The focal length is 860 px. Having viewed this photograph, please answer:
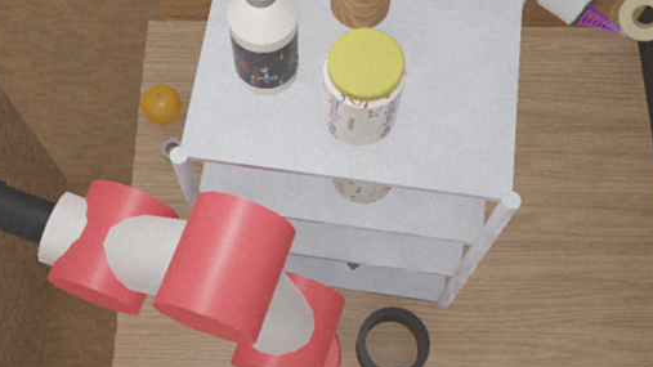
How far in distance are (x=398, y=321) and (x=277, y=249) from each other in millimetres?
455

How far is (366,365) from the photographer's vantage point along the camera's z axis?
3.829 ft

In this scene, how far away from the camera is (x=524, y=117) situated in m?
1.353

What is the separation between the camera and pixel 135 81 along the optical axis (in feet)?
7.312

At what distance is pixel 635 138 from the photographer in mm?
1345

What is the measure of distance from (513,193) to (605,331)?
50.5cm

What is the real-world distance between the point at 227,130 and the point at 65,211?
0.208 meters

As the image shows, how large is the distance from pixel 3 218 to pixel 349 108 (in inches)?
16.09

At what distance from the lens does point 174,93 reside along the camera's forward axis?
1.300 m

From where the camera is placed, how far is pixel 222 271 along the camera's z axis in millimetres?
781

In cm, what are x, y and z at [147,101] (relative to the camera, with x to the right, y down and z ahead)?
(-26.9, -12.4, 128.9)

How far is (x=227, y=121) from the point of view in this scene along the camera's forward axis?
848 mm

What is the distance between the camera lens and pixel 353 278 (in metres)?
1.248

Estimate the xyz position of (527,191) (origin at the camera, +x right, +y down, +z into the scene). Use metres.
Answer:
(0.303, 0.011, 1.310)

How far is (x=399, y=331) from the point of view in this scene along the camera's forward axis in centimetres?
123.2

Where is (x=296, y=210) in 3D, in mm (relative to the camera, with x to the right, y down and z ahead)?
(-33, 30, 973)

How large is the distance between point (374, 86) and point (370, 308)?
56.5cm
